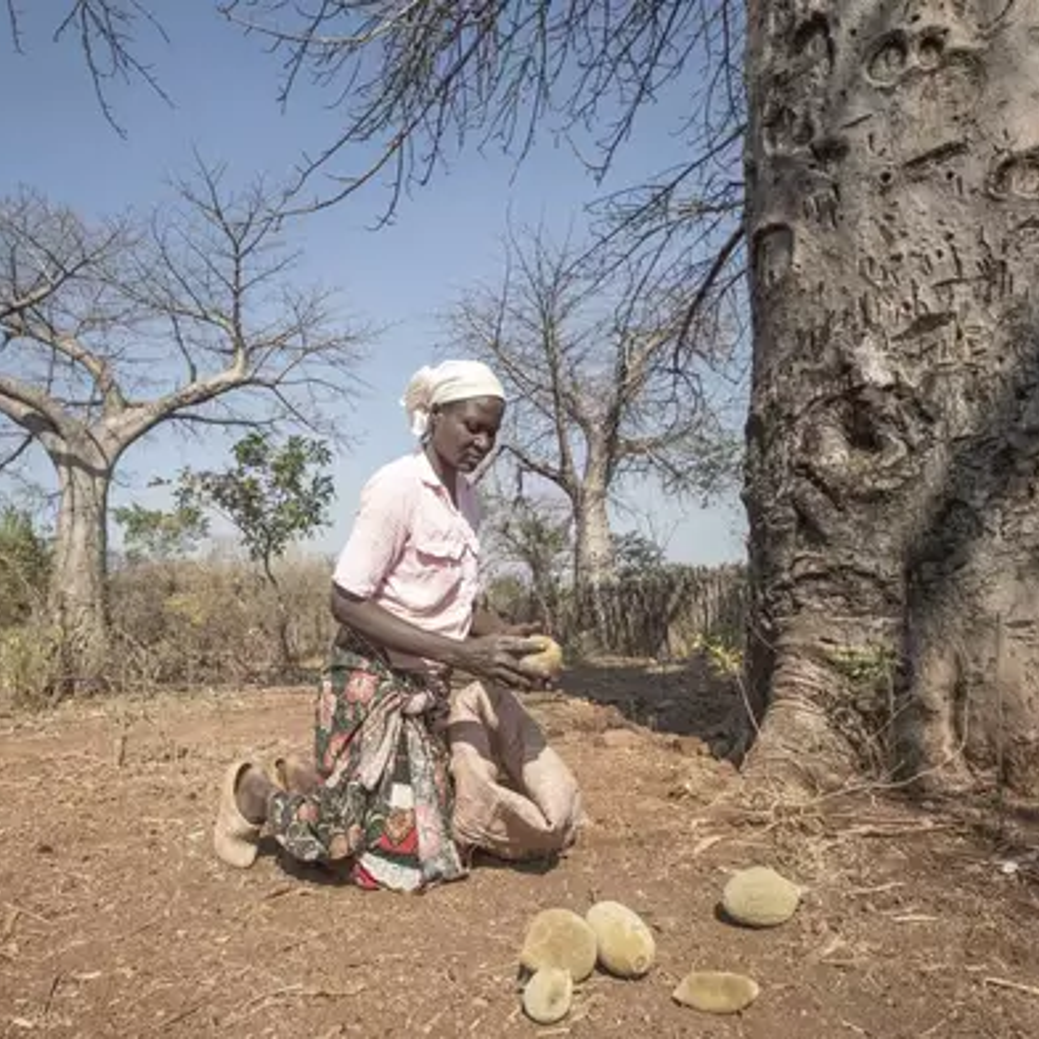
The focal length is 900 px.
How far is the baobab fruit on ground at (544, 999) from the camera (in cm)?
165.9
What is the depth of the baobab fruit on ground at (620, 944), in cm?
176.4
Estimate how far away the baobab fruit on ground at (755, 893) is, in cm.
186.0
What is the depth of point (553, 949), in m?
1.752
